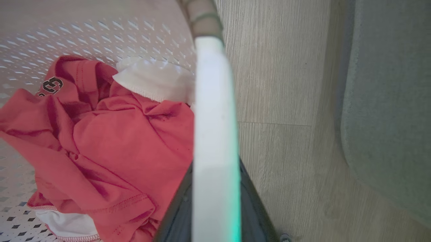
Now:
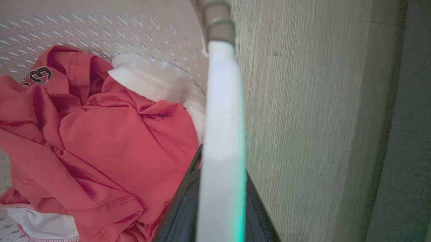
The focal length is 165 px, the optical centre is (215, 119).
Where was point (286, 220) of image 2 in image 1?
[274, 99]
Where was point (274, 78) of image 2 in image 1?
[265, 10]
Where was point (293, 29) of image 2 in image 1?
out of view
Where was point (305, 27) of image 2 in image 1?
out of view
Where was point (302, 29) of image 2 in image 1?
out of view
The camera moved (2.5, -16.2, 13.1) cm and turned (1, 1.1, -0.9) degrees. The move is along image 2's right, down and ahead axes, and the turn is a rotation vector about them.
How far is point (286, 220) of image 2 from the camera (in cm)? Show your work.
Same point in image 1: (274, 99)
Lens distortion: small
With the camera's turn undone = (274, 99) rotated by (-1, -1.1, 0.9) degrees = (271, 103)
Parallax in y = 103 - 220 = -117 px
Pixels from centre = 103 - 119 = -16 px
Depth = (focal length * move down - pixels from centre * move ahead) / parallax = (165 * (-16.2) - (-16) * 13.1) / (-117) = (-2673 - (-209.6)) / (-117) = -2463.4 / (-117) = 21.1 cm
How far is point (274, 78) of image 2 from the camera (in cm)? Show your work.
Same point in image 1: (265, 10)
Lens distortion: small
With the camera's turn undone = (265, 10) rotated by (-1, -1.1, 0.9) degrees = (263, 15)
Parallax in y = 15 - 78 = -63 px
Pixels from centre = 15 - 119 = -104 px
Depth = (focal length * move down - pixels from centre * move ahead) / parallax = (165 * (-16.2) - (-104) * 13.1) / (-63) = (-2673 - (-1362.4)) / (-63) = -1310.6 / (-63) = 20.8 cm
